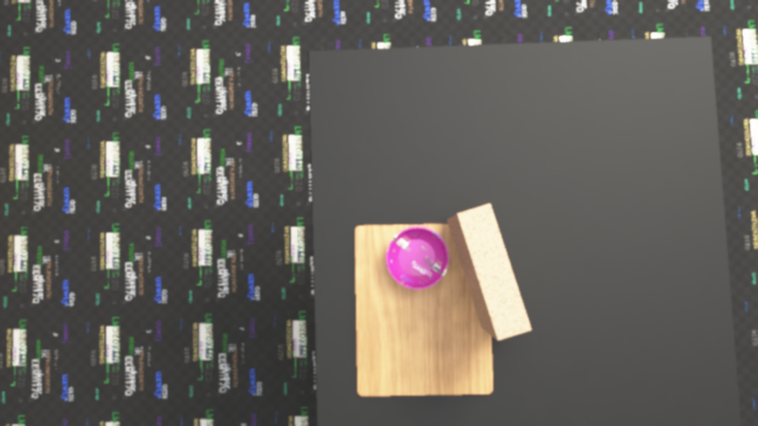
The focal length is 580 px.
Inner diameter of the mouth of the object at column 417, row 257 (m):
0.102 meters
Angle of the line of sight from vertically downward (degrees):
4 degrees
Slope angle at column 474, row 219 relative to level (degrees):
0 degrees
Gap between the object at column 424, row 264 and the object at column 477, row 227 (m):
0.017 meters
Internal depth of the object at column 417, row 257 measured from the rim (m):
0.023 meters
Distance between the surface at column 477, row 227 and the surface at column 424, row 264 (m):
0.172 meters
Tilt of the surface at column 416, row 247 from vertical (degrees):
90 degrees
